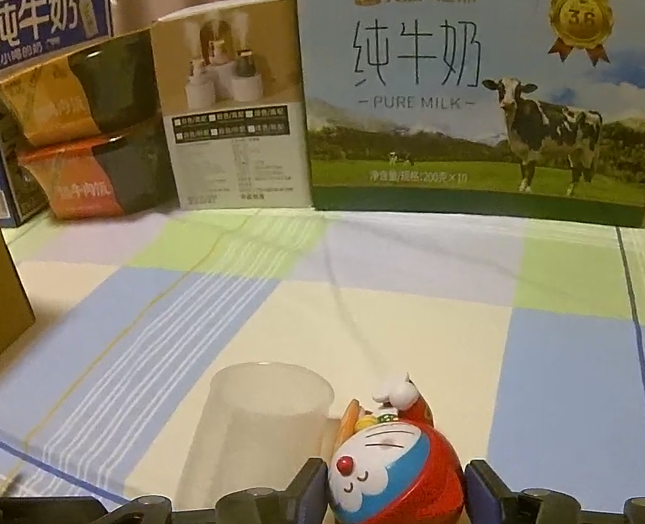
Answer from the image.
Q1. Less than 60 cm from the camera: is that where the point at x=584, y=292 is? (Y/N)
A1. Y

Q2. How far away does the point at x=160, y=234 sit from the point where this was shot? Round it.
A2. That's 0.41 m.

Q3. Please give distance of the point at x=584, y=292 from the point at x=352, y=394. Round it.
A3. Just about 0.16 m.

